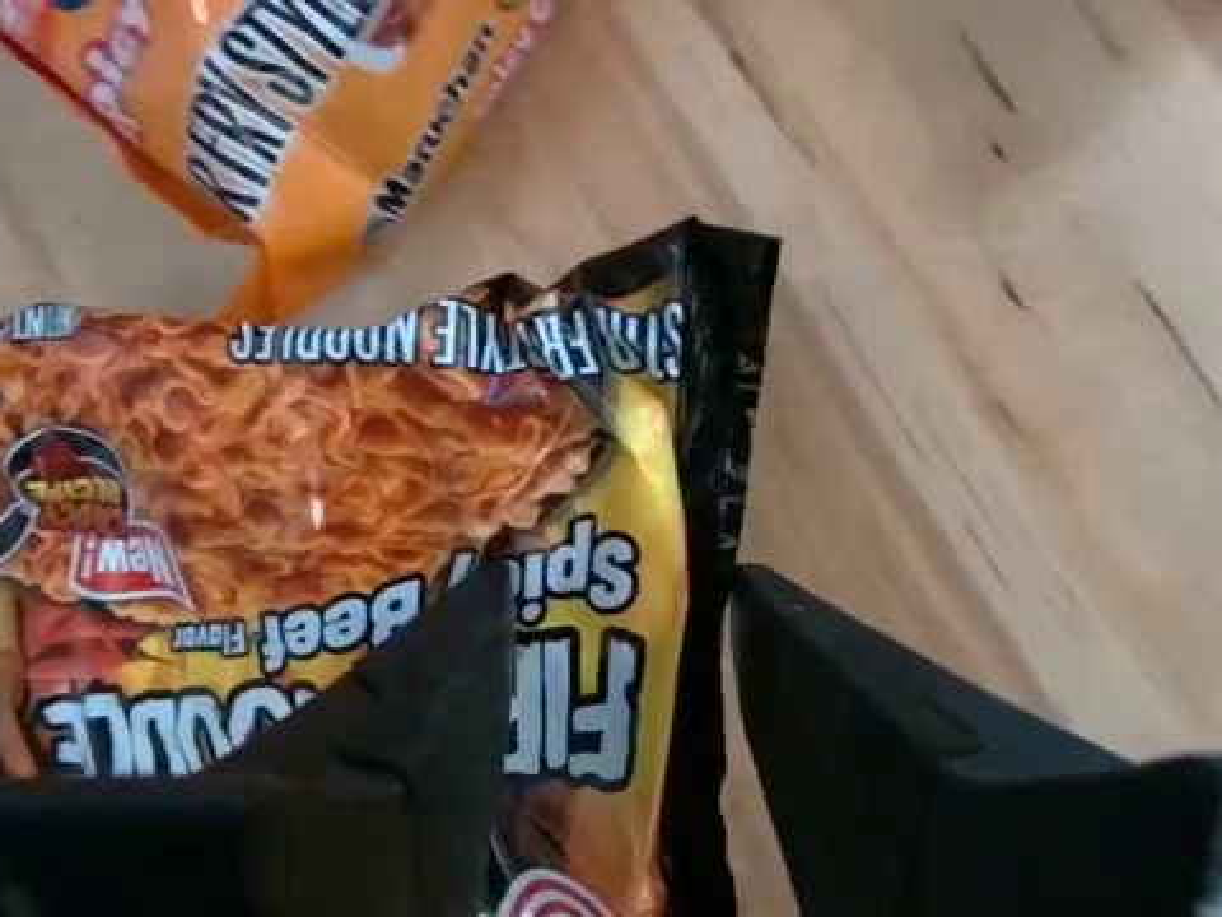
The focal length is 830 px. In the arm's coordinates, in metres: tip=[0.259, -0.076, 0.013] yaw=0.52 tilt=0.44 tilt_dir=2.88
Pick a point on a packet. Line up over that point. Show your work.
Packet: pixel (243, 482)
Going straight down, the gripper lands at: (623, 598)
Gap right in the image ≈ -0.049 m
Gap up in the image ≈ 0.015 m
Image right, in the arm's axes = (cos(yaw), sin(yaw)) = (cos(0.52), sin(0.52)) = (0.868, 0.497)
Image up, in the arm's axes = (-sin(yaw), cos(yaw)) = (-0.497, 0.868)
Move = gap right · image right + gap up · image up = -0.049 · (0.868, 0.497) + 0.015 · (-0.497, 0.868) = (-0.050, -0.011) m
Target = tip + move = (0.259, -0.076) + (-0.050, -0.011) = (0.209, -0.087) m
Distance to move = √((-0.050)² + (-0.011)²) = 0.051 m
Lined up before the move (within 0.02 m)? 0.051 ≥ 0.02, so no
